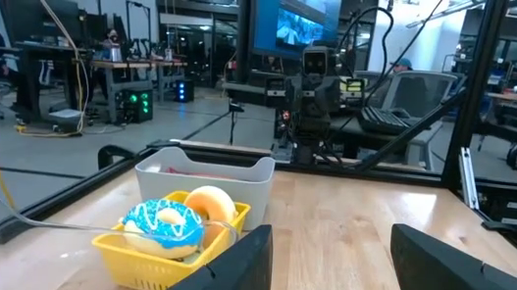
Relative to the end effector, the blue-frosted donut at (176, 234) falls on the left.
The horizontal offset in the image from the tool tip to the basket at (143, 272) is 17 centimetres left.
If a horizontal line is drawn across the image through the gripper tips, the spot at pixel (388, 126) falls above it.
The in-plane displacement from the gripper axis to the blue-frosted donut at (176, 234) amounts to 14 centimetres left and 11 centimetres down.
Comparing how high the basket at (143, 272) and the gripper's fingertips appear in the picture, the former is lower.
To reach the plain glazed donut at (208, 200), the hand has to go left.
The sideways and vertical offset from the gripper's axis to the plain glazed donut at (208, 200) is 13 centimetres left and 10 centimetres down.
